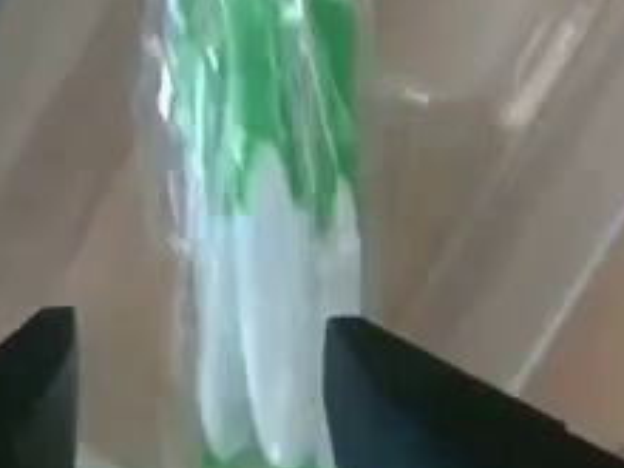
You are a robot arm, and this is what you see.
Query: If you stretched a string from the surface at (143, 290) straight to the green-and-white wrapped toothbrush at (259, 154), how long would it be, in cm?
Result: 6.3cm
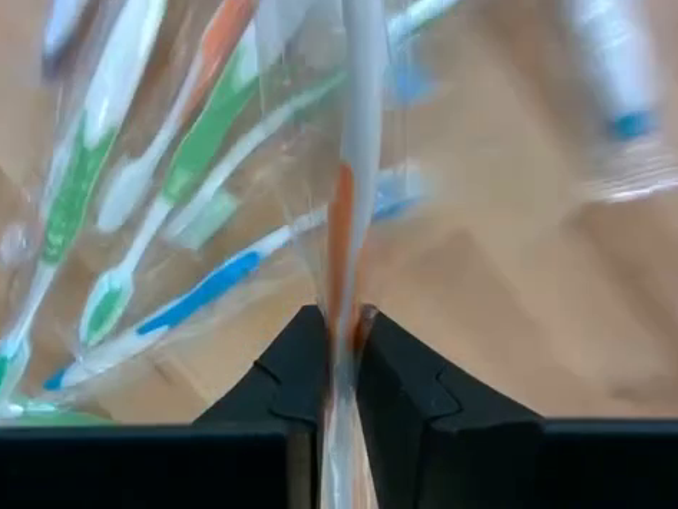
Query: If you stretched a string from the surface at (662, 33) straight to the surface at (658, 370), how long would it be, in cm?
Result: 12.0cm
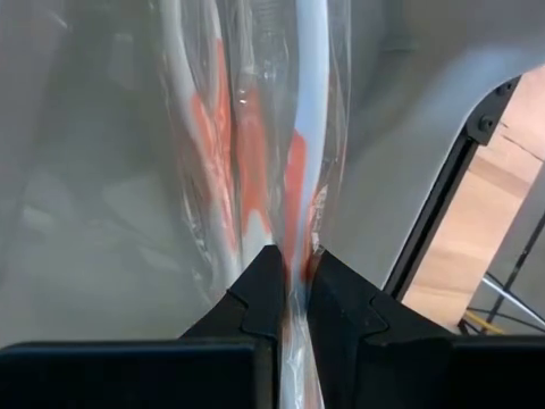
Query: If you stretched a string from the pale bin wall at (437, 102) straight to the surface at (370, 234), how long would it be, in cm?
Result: 5.9cm
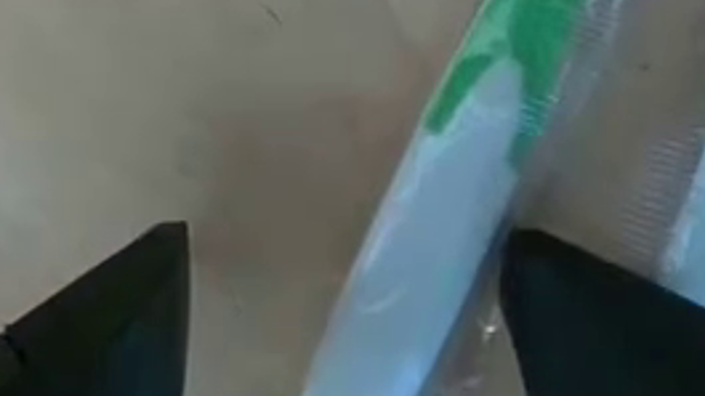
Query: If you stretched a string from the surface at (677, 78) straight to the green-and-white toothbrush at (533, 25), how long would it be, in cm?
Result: 2.0cm
